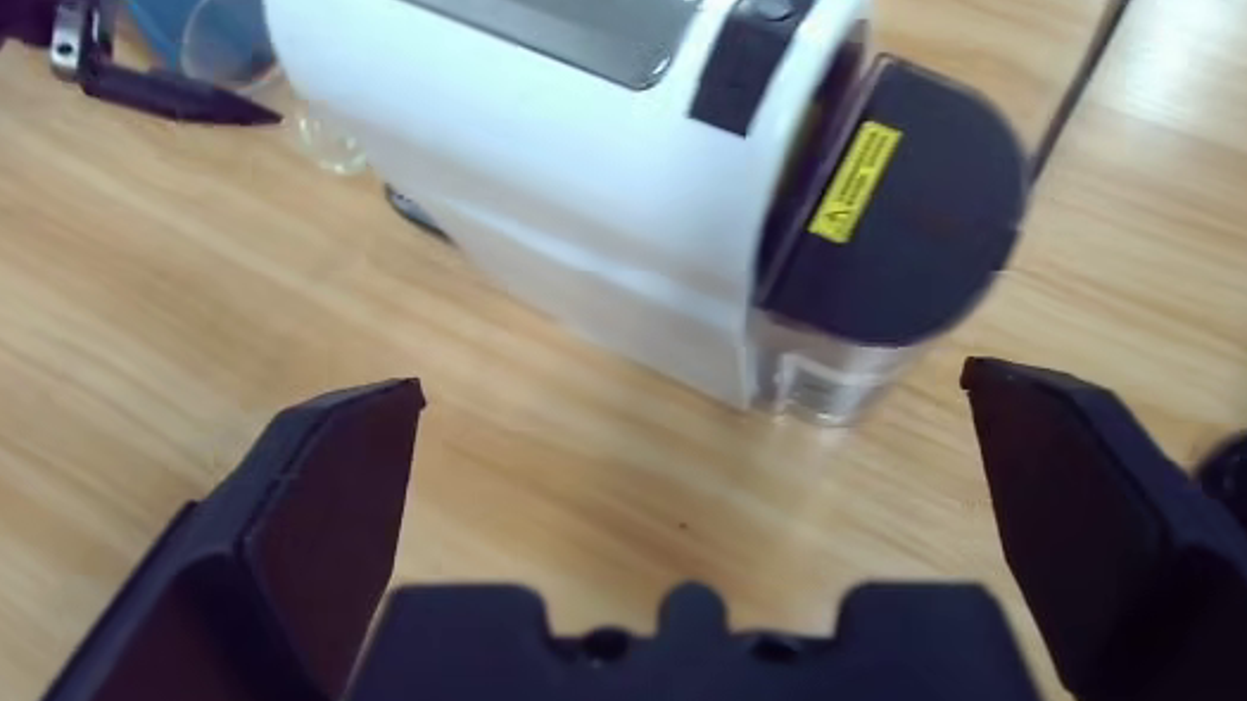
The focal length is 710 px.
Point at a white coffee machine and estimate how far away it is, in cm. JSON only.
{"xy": [630, 105], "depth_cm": 20.7}
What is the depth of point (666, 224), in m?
0.227
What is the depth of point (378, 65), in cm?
23.4
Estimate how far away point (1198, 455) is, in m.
0.374
